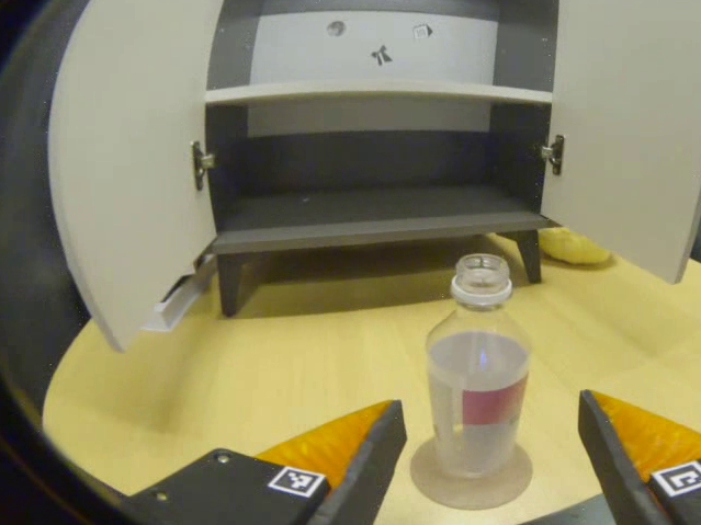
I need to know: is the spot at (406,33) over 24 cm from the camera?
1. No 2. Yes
2
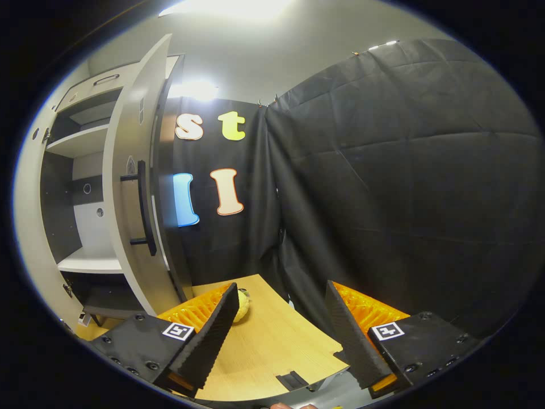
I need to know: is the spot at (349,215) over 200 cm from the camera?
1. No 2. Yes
1
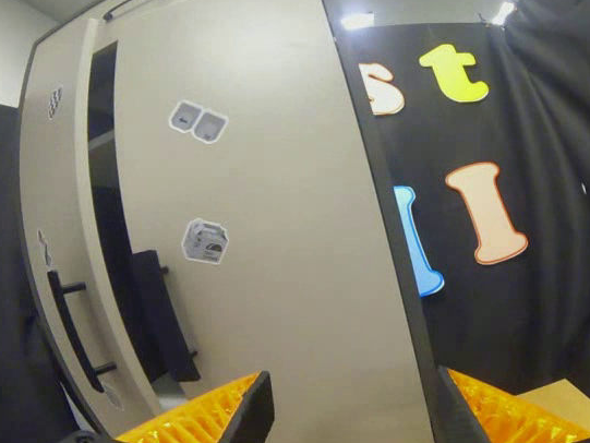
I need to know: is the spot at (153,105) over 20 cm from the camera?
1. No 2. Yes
2
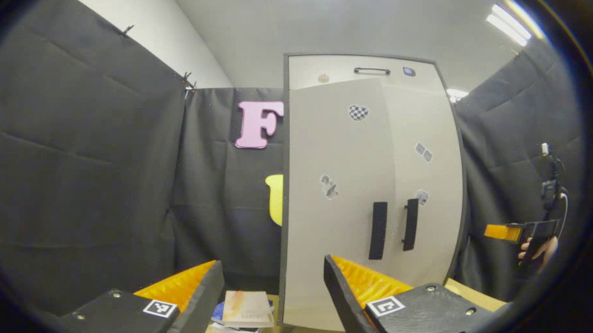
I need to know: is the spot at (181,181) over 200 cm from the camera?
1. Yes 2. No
2
